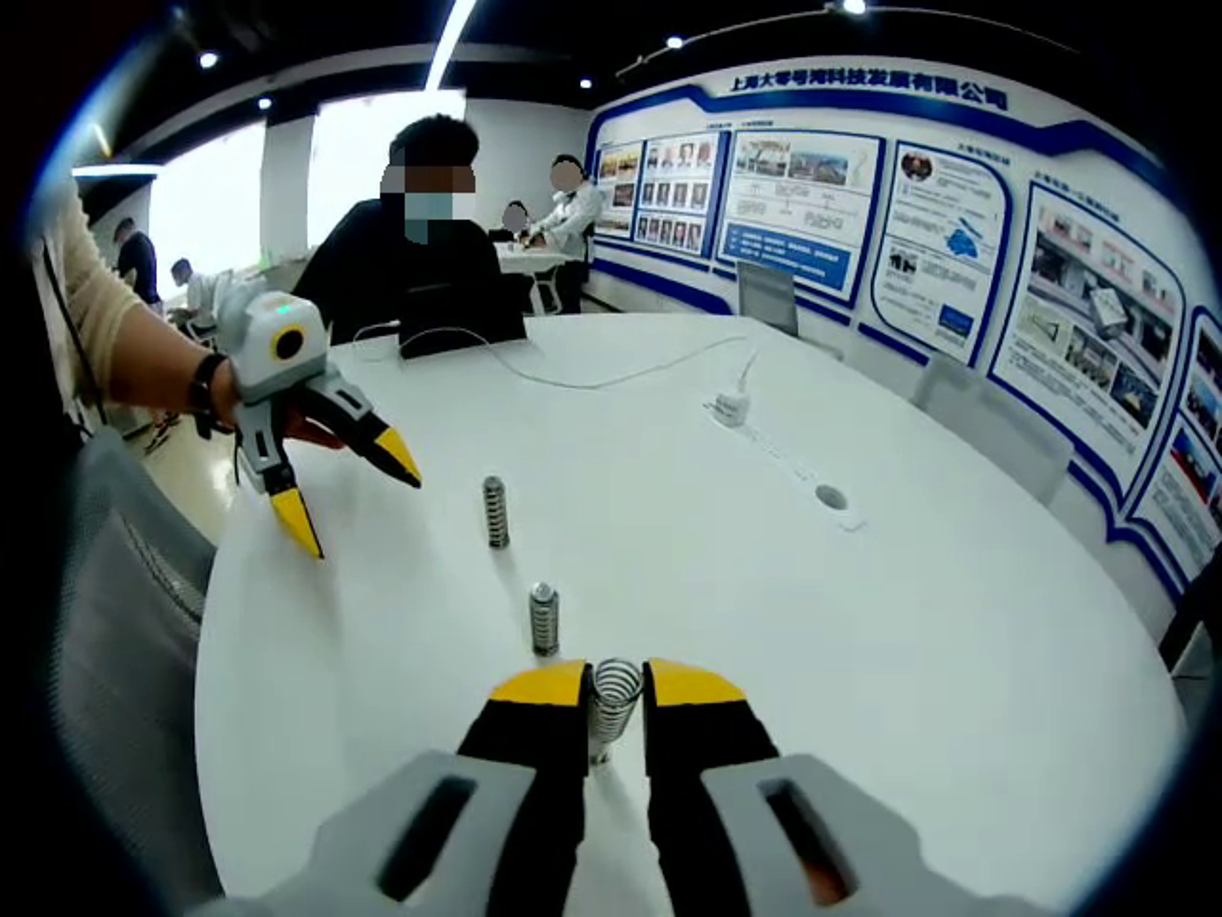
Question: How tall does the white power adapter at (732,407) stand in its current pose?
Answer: 4.0cm

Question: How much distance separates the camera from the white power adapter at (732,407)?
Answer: 47.0cm

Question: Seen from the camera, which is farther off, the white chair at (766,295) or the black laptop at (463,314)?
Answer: the white chair

